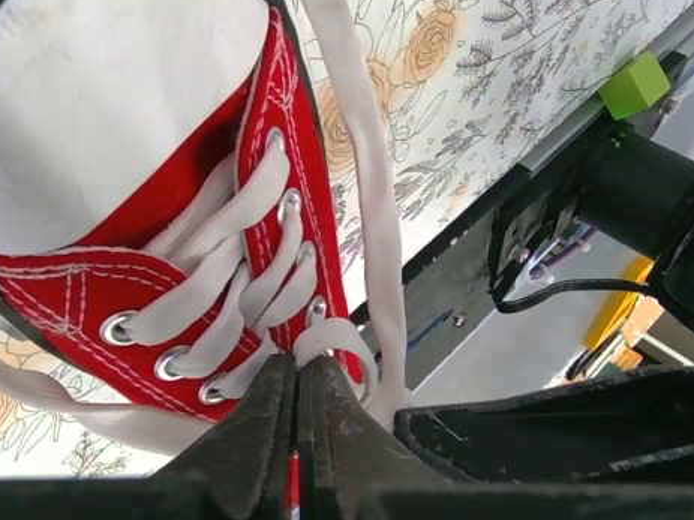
- pixel [66, 304] camera depth: 11 cm
- distant one of pixel [180, 336], pixel [640, 63]: Pixel [640, 63]
- camera range to pixel [538, 33]: 29 cm
- lens-to-pixel [258, 379] distance: 12 cm
- camera depth of pixel [600, 158]: 40 cm
